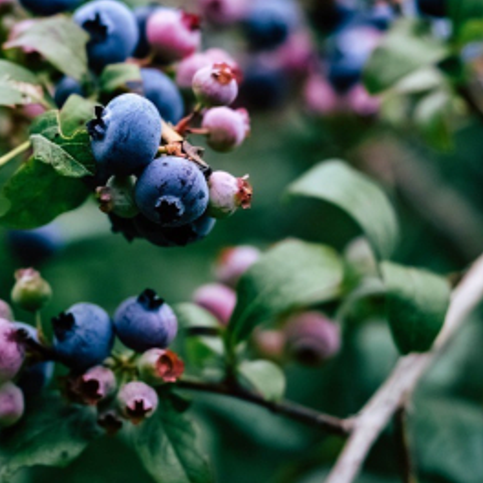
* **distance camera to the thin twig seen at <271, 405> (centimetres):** 27.0
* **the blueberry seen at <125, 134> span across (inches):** 0.5
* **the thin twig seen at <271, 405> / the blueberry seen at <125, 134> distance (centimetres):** 6.8
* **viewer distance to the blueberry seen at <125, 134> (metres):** 0.233
